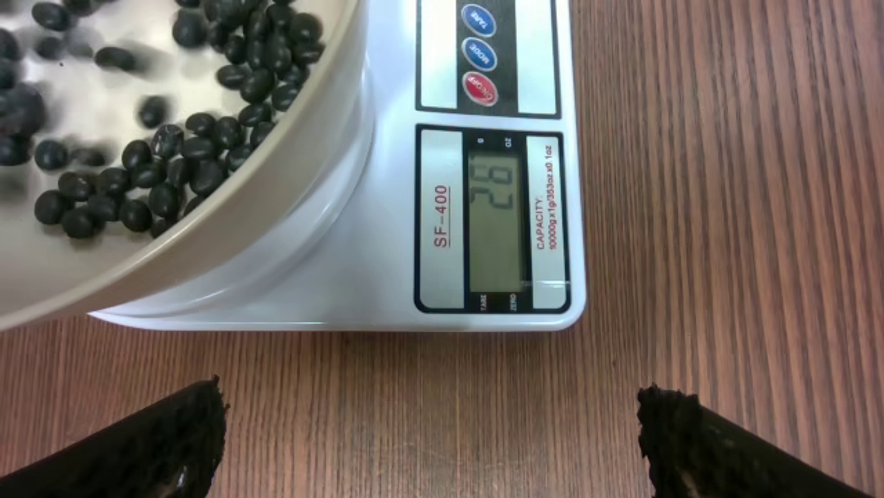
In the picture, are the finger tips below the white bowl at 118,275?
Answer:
Yes.
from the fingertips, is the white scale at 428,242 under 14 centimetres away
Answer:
Yes.
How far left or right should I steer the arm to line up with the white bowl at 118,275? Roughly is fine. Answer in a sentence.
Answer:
The left-right offset of the white bowl at 118,275 with respect to the end effector is 0.05 metres to the left.
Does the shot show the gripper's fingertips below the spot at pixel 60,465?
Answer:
No.
